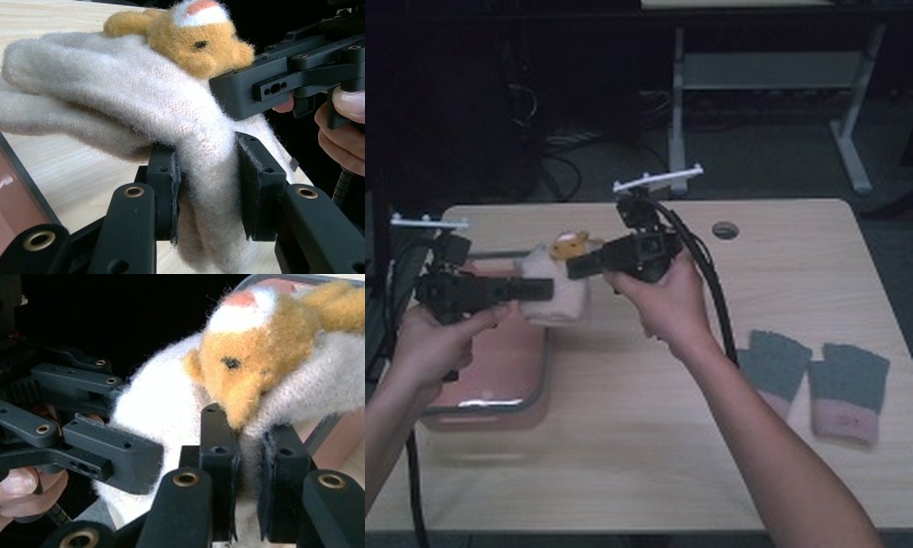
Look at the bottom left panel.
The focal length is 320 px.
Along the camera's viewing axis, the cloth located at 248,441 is 89 millimetres out.
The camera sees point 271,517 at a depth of 76 millimetres.
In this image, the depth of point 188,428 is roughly 110 millimetres.
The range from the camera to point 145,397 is 124 millimetres.
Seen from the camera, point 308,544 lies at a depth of 67 millimetres.
